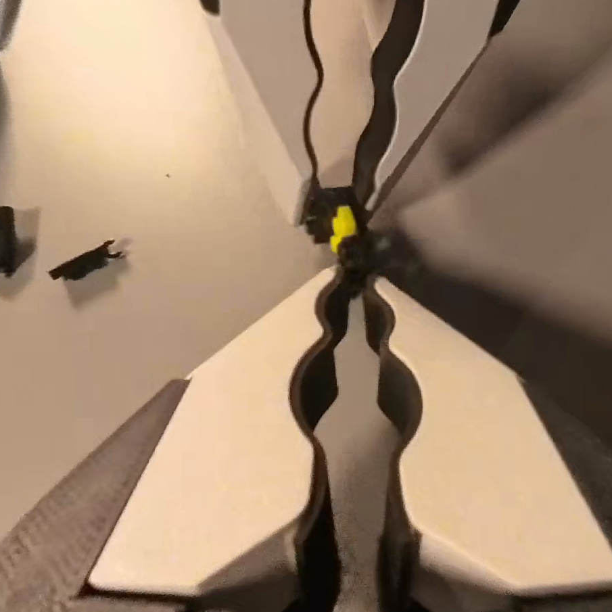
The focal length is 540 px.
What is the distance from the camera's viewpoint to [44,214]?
0.202 m

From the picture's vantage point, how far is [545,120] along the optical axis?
182mm

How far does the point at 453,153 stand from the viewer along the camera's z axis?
184mm

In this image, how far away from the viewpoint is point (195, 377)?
3.96 inches

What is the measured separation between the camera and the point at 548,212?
170mm

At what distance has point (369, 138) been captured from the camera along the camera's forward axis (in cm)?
15.5

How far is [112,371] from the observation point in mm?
176

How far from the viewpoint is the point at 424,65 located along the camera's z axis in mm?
133

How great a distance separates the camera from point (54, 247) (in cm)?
19.6
